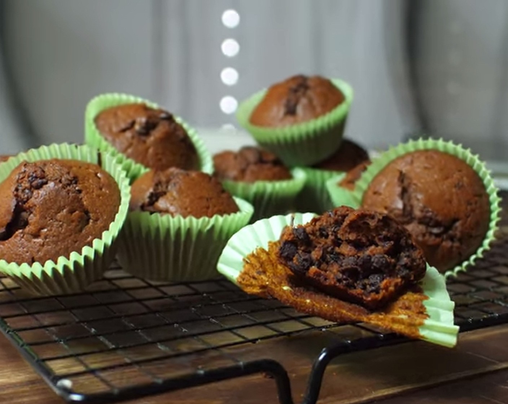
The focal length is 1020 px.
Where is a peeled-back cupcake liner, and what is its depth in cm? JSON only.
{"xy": [274, 231], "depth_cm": 47.9}
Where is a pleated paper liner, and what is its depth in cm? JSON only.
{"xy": [394, 317], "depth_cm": 42.4}
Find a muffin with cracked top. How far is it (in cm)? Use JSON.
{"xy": [179, 225], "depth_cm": 52.5}
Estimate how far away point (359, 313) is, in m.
0.432
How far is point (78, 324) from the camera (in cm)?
48.5
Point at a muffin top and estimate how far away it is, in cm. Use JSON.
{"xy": [434, 203], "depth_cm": 52.9}
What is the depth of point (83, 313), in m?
0.507
